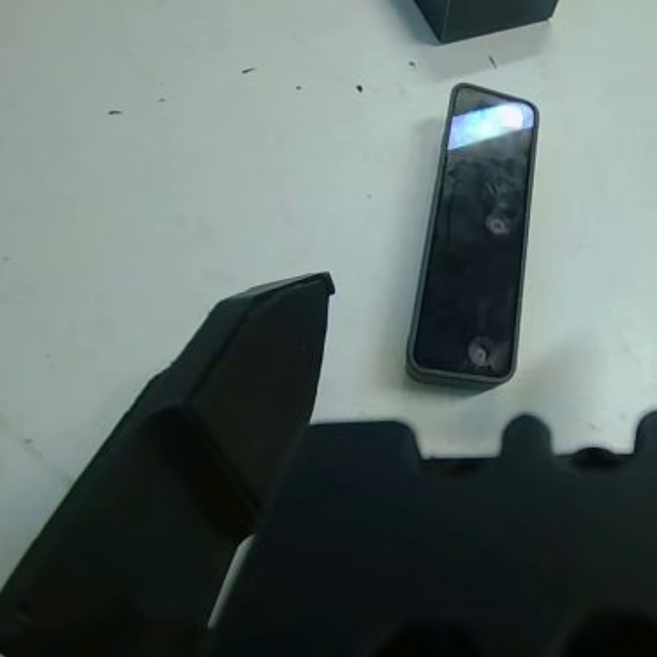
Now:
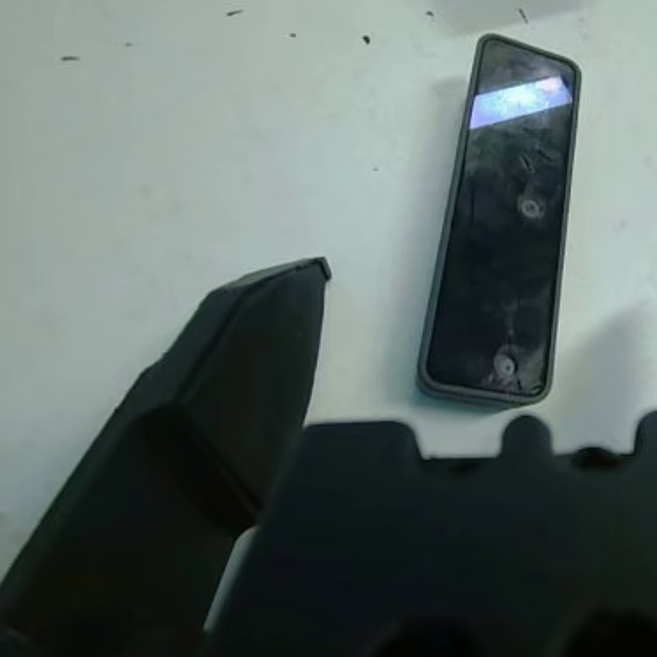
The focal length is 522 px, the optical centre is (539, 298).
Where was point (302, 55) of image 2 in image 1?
[305, 103]
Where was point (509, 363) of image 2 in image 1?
[482, 352]
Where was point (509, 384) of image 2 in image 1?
[481, 368]
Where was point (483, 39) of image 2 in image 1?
[456, 87]
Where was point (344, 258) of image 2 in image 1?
[342, 270]
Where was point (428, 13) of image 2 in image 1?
[411, 63]
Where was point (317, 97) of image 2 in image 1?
[319, 138]
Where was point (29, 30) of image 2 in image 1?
[76, 88]
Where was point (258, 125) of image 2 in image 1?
[269, 163]
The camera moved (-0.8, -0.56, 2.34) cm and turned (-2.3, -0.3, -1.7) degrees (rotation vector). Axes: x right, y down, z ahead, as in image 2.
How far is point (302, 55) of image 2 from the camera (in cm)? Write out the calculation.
Match in image 1: (305, 103)
Lens distortion: small
Without the rotation = (305, 103) rotated by (2.3, 0.3, 1.7) degrees = (311, 72)
Parallax in y = 72 - 55 = 17 px
Pixels from centre = 72 - 298 = -226 px
Depth = (focal length * move down - pixels from centre * move ahead) / parallax = (522 * (-0.56) - (-226) * 2.34) / 17 = (-292.32 - (-528.84)) / 17 = 236.52 / 17 = 13.9 cm
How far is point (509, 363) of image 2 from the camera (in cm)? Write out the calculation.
Match in image 1: (482, 352)
Lens distortion: small
Without the rotation = (482, 352) rotated by (2.3, 0.3, 1.7) degrees = (484, 329)
Parallax in y = 329 - 363 = -34 px
Pixels from centre = 329 - 298 = 31 px
Depth = (focal length * move down - pixels from centre * move ahead) / parallax = (522 * (-0.56) - 31 * 2.34) / (-34) = (-292.32 - 72.54) / (-34) = -364.86 / (-34) = 10.7 cm
